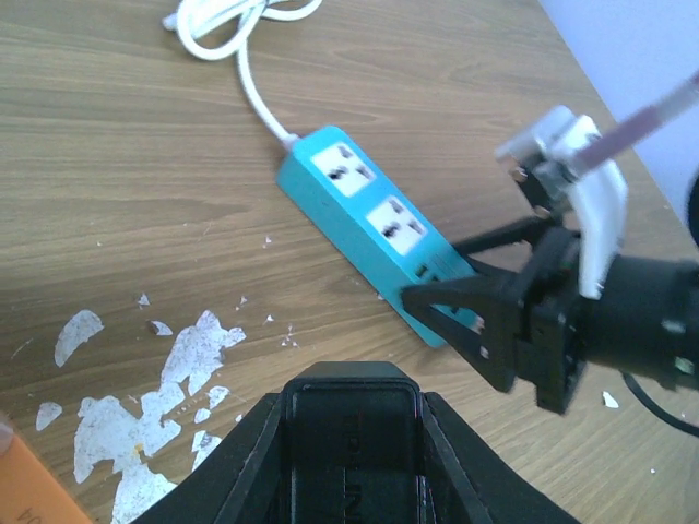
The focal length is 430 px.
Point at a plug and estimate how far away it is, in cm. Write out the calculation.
Position in the image: (353, 202)
Endpoints: (350, 261), (411, 204)
Apparent size = √((411 - 350)² + (261 - 204)²) = 83 px
True size ≈ 5.5 cm
Depth = focal length × true size / apparent size = 430 × 5.5 / 83 = 28.5 cm
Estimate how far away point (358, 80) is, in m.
0.37
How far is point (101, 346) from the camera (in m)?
0.20
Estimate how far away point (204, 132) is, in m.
0.28
